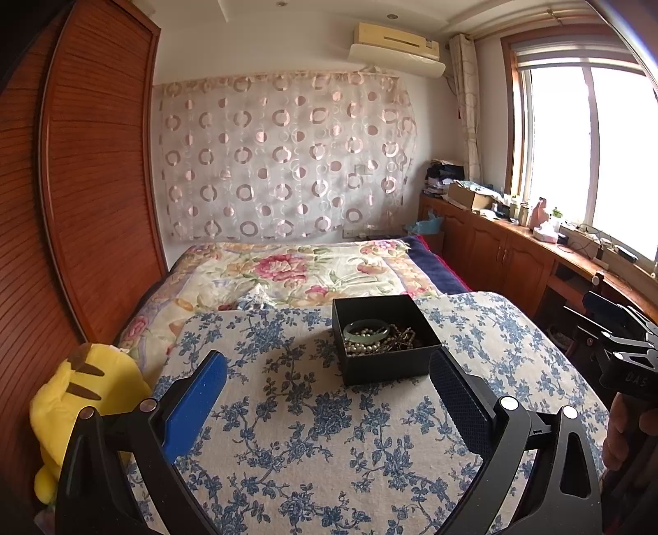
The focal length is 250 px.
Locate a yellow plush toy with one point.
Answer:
(74, 408)

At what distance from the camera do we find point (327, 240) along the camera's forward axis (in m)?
2.295

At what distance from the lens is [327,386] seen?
31.0 cm

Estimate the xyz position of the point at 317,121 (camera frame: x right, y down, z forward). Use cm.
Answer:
(-9.2, -131.0, 179.5)

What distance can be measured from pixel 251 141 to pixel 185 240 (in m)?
1.055

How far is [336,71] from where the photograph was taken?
1605mm

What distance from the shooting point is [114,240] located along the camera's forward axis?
73.8 centimetres

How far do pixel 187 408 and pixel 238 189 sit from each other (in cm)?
215.1

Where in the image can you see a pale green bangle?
(366,329)

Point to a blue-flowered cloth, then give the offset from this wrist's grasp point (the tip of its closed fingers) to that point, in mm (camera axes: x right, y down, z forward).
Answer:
(313, 436), offset (-17, 139, 112)

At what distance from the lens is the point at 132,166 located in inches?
31.62

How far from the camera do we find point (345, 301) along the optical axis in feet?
1.282

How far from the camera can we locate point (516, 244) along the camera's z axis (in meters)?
1.207

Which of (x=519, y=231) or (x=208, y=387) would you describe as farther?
(x=519, y=231)

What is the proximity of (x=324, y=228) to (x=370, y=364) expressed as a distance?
202.7 centimetres

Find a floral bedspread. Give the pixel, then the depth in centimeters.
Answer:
(296, 272), 122.9 centimeters

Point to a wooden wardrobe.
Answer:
(82, 185)

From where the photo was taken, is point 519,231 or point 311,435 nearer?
point 311,435

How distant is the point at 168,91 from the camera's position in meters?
1.375

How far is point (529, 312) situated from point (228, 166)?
2.404 m

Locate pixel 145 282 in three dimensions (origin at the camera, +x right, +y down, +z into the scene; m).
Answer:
(-0.880, 0.012, 0.984)

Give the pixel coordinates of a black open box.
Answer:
(391, 364)

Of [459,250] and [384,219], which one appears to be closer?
[459,250]
